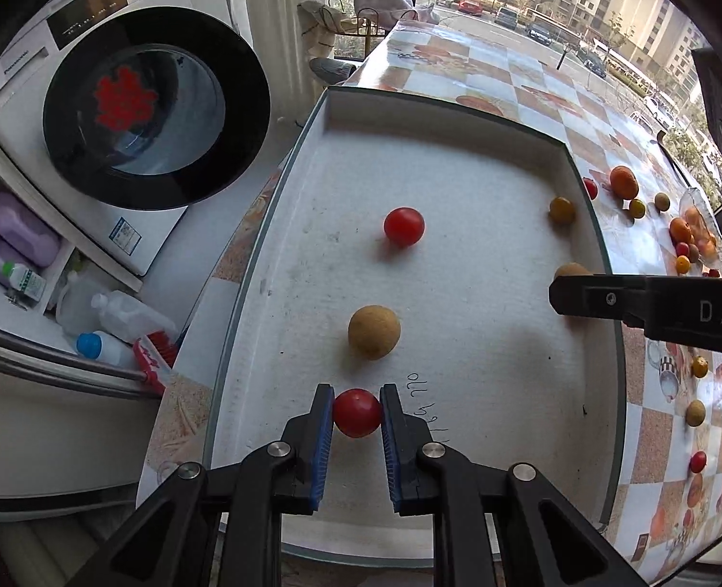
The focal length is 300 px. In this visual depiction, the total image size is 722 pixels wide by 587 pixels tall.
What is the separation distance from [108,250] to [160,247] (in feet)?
0.629

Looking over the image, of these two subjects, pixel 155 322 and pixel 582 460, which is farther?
pixel 155 322

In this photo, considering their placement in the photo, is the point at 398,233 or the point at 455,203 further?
the point at 455,203

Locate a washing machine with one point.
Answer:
[128,109]

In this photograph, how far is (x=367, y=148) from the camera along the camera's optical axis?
207 millimetres

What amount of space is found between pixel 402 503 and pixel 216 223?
3.113 ft

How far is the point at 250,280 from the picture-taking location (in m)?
0.130

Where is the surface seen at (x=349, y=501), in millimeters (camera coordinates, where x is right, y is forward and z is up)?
(-5, 117, -99)

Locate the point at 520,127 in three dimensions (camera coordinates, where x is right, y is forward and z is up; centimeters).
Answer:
(13.2, 19.5, 14.2)

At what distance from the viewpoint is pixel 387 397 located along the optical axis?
0.109 meters

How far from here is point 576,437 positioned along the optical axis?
13.0cm

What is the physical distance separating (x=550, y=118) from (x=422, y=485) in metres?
0.402

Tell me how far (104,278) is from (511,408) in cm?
94.4

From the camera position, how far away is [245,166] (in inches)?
21.16

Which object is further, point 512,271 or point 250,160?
point 250,160

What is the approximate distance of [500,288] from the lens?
164mm

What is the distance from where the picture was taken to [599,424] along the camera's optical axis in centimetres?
12.2

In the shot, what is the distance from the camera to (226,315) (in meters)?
0.158
